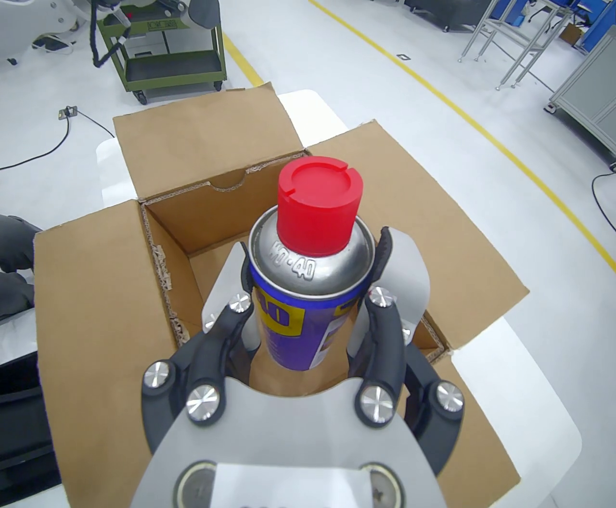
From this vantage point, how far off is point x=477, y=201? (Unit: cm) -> About 141.7cm.
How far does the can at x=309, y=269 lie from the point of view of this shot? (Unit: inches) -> About 3.8in.
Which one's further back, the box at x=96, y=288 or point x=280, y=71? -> Point x=280, y=71.
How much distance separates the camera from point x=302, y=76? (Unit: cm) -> About 184.7cm.
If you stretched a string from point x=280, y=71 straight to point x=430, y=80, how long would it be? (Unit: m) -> About 1.434m.
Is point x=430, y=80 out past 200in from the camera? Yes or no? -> No.
